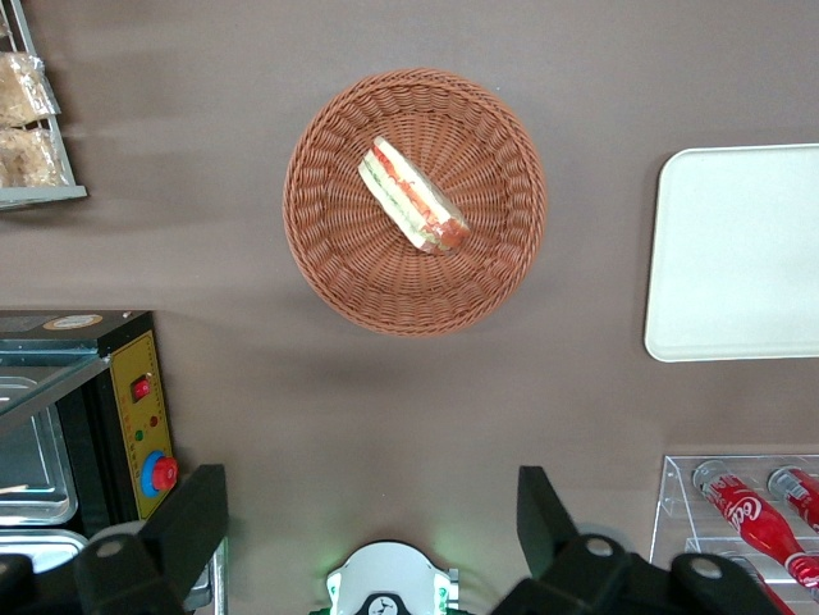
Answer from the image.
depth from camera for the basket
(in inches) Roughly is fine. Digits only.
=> 24
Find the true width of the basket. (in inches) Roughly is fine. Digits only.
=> 11
